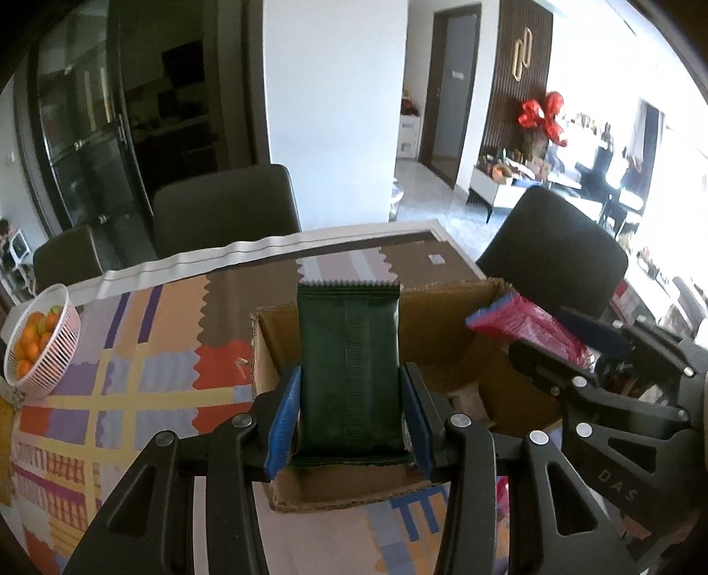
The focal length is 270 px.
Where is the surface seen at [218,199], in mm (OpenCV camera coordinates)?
(-311, -238, 554)

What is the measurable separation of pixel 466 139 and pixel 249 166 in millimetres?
2325

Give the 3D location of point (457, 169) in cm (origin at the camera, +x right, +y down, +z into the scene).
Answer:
(106.4, -131.0, 233.0)

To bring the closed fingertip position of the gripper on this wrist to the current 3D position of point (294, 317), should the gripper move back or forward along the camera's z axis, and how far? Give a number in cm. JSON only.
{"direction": "forward", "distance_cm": 7.7}

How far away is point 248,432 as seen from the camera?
69mm

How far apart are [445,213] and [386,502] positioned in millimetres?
2276

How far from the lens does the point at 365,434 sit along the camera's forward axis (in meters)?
0.099

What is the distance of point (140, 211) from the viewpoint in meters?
1.103

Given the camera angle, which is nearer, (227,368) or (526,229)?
(227,368)

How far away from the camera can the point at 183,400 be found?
0.285 m

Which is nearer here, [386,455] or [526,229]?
[386,455]

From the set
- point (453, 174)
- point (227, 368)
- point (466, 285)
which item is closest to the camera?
point (466, 285)

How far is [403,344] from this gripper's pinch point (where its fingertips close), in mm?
149

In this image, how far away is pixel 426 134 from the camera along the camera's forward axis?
2831mm

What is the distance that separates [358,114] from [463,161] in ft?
5.512

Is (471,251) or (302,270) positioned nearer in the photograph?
(302,270)

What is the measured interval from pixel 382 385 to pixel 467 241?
202.6 centimetres

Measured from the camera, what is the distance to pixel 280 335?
8.66 inches

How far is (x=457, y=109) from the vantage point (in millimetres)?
2349

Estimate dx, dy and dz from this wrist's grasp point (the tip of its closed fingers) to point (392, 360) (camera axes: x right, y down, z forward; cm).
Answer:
(1.8, -0.9, -1.8)

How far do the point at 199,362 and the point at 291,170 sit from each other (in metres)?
1.044

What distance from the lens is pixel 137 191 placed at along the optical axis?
1.019m

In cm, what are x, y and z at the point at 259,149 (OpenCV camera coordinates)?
(-39.5, -66.0, 100.6)

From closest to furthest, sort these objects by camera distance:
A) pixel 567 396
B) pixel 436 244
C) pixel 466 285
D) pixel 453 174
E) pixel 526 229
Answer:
1. pixel 567 396
2. pixel 466 285
3. pixel 436 244
4. pixel 526 229
5. pixel 453 174

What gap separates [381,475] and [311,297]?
0.731ft

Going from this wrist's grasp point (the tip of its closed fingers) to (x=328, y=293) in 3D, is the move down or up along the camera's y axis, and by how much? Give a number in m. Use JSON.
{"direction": "up", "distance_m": 0.038}

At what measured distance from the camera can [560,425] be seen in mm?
136
